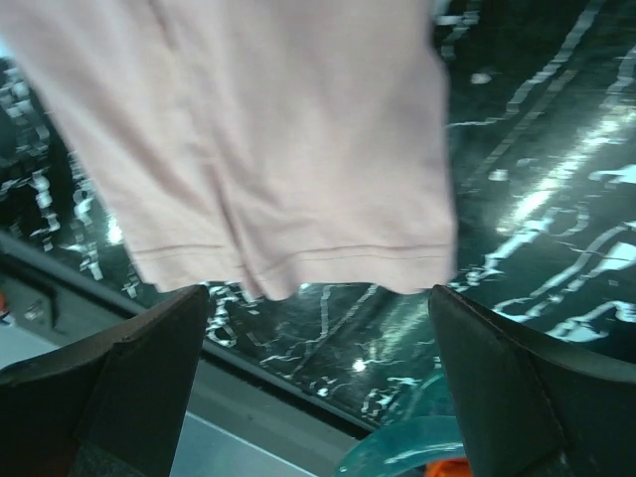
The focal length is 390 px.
**The pink cloth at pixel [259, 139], left of the hand or right of it?**
Left, judging by the image.

**What is the depth value of the pink cloth? Measure in mm. A rough figure will do.**
It's about 208 mm away.

